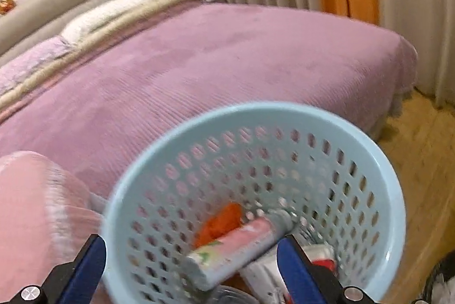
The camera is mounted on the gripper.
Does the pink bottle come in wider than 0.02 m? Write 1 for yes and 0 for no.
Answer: 1
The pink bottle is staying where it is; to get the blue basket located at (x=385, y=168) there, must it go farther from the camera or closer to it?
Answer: Farther
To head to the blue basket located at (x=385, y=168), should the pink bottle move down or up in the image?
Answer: Up
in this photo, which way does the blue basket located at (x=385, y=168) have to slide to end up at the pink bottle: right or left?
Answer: Left
